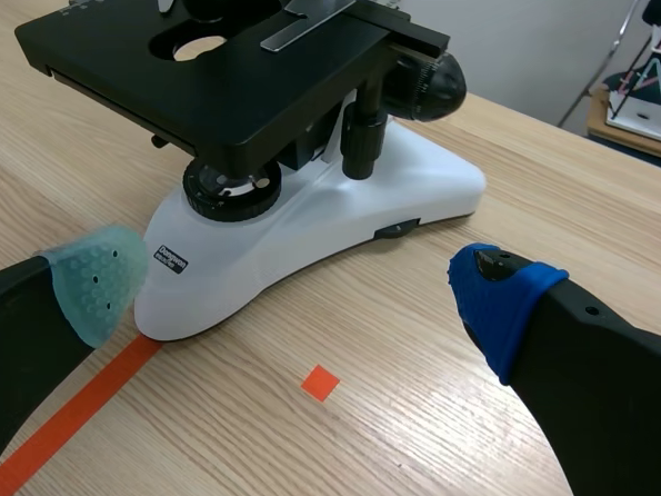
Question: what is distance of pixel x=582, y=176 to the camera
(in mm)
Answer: ~436 millimeters

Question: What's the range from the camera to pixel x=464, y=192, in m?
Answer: ~0.361 meters

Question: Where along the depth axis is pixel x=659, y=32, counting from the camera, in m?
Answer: ~0.925 meters

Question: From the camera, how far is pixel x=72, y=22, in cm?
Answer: ~20.2 centimeters

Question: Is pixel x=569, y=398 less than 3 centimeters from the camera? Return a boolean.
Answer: false

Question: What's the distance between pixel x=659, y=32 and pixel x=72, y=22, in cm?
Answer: ~115.8 centimeters

